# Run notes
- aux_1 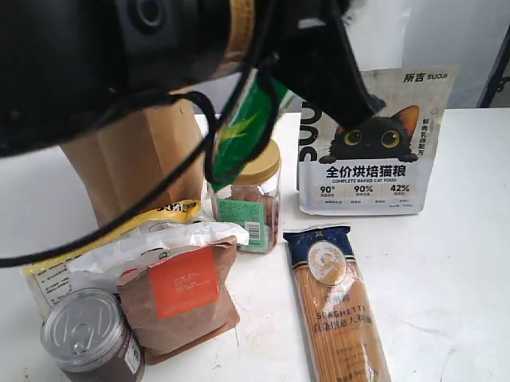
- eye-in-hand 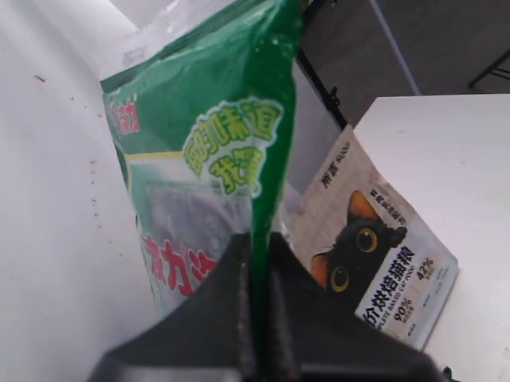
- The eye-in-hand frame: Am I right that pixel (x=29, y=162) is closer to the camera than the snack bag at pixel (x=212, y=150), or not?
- Nope.
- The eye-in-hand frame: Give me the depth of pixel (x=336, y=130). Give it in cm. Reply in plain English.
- Its depth is about 103.5 centimetres.
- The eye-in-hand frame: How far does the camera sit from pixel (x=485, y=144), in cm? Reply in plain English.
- Somewhere near 56.8 centimetres.
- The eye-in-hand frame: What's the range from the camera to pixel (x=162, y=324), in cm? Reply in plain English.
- The camera is 6.9 centimetres from pixel (x=162, y=324).
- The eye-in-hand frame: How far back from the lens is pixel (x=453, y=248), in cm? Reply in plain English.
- Somewhere near 49.4 centimetres.
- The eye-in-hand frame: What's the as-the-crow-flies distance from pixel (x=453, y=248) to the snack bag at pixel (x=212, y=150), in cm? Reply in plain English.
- They're about 46.6 centimetres apart.
